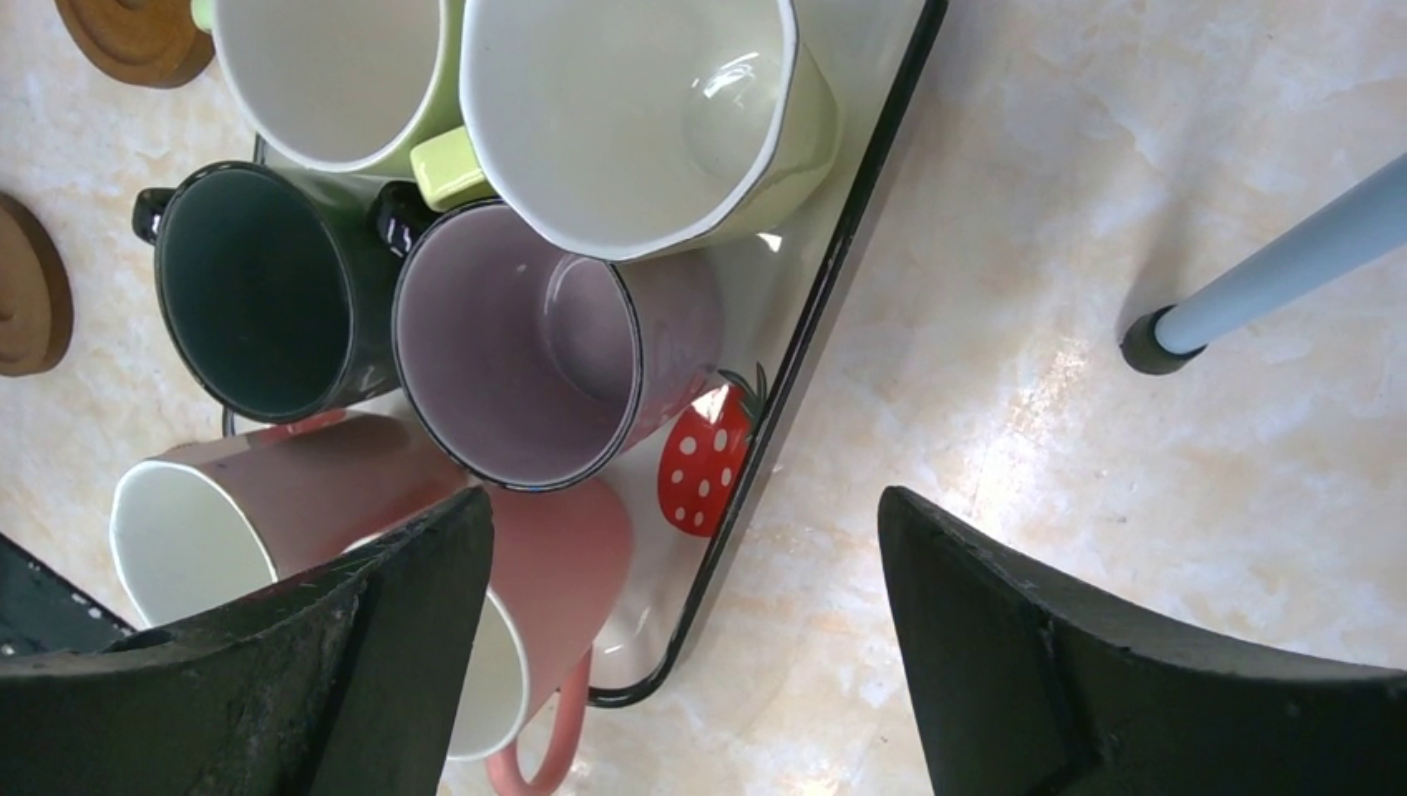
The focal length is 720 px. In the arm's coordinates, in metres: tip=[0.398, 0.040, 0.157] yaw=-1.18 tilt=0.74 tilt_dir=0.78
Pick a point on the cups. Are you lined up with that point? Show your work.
Cups: at (516, 340)
Where the gripper would land if it went straight down: (807, 391)
Offset right in the picture ≈ -0.108 m
Offset up in the picture ≈ 0.019 m
Picture right, in the arm's axes = (cos(yaw), sin(yaw)) = (cos(-1.18), sin(-1.18)) = (0.381, -0.925)
Picture up, in the arm's axes = (-sin(yaw), cos(yaw)) = (0.925, 0.381)
Move = offset right * picture right + offset up * picture up = -0.108 * (0.381, -0.925) + 0.019 * (0.925, 0.381) = (-0.024, 0.107) m
Goal = tip + move = (0.398, 0.040) + (-0.024, 0.107) = (0.374, 0.147) m
Length of the move = sqrt((-0.024)^2 + 0.107^2) = 0.110 m
Lined up (within 0.02 m)? 0.110 >= 0.02, so no
